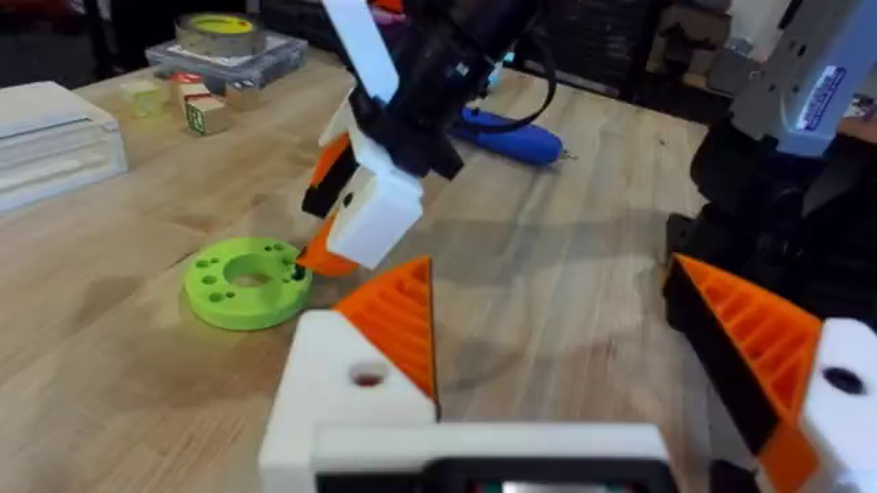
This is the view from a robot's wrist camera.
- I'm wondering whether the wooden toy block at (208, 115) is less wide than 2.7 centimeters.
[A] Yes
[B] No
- B
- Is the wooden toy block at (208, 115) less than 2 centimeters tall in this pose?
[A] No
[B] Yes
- A
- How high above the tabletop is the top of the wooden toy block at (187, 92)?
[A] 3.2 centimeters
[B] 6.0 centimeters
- A
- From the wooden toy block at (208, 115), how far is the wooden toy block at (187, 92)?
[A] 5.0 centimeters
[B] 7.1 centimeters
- A
